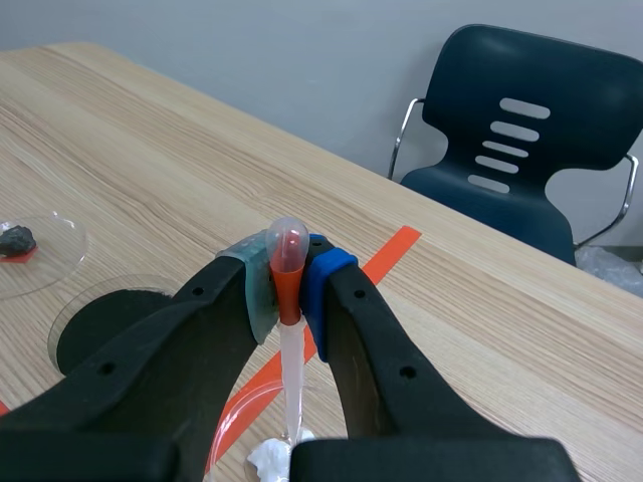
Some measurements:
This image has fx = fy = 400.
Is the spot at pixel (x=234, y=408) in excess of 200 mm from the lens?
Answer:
yes
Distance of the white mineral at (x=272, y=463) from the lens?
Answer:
roughly 207 mm
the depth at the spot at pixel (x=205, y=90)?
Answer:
roughly 1005 mm
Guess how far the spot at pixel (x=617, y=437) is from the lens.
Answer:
roughly 257 mm
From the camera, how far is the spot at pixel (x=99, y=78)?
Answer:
roughly 566 mm
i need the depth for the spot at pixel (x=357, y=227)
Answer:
roughly 386 mm
